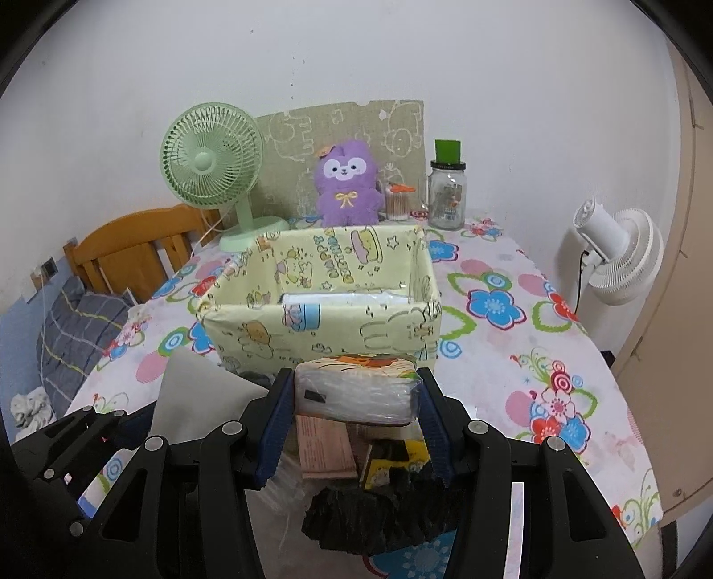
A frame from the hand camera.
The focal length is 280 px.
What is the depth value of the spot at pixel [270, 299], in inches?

12.9 inches

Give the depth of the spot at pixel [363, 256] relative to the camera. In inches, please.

12.4 inches

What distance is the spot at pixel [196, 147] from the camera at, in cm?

36.9 centimetres

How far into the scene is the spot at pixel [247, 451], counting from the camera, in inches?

2.7 inches

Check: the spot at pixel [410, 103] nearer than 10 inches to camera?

no

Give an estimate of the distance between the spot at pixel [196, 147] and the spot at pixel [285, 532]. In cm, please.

54.9 centimetres

